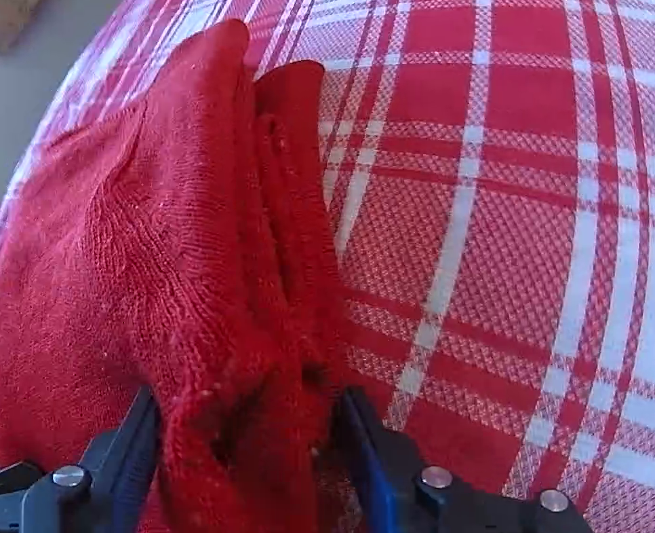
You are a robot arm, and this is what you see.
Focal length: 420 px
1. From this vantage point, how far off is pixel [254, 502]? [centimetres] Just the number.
9.6
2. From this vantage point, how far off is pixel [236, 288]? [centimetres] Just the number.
10.6
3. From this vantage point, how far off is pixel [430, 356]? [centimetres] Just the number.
11.3
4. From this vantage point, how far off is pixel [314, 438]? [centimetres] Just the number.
11.1
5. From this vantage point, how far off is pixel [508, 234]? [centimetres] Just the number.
11.3
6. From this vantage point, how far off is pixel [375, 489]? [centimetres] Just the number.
8.0
